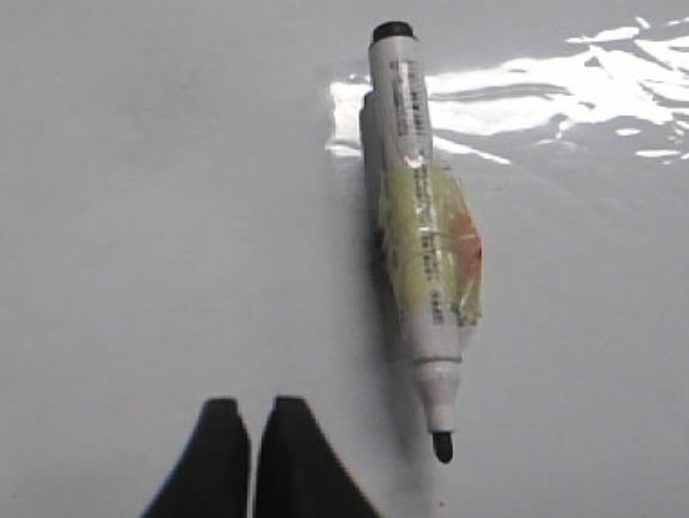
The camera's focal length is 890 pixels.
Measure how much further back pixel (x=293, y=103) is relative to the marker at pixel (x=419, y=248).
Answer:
4.3 cm
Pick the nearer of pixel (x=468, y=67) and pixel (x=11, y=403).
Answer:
pixel (x=11, y=403)
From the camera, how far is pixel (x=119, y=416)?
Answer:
25.5 cm
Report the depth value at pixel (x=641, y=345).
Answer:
27.2 cm
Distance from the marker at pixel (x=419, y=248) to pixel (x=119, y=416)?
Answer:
9.8 cm
